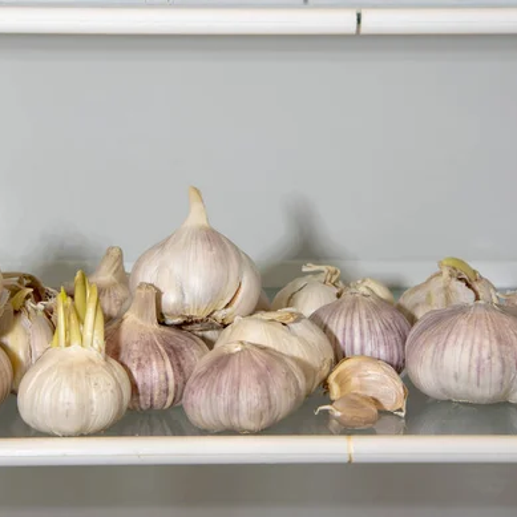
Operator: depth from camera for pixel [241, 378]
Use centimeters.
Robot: 66.3
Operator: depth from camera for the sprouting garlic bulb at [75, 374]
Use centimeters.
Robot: 66.2
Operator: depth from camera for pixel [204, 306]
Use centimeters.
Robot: 71.0
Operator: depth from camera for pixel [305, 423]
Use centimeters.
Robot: 68.9
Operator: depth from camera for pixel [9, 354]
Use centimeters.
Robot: 70.7
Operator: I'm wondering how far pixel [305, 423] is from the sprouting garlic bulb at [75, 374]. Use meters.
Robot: 0.096
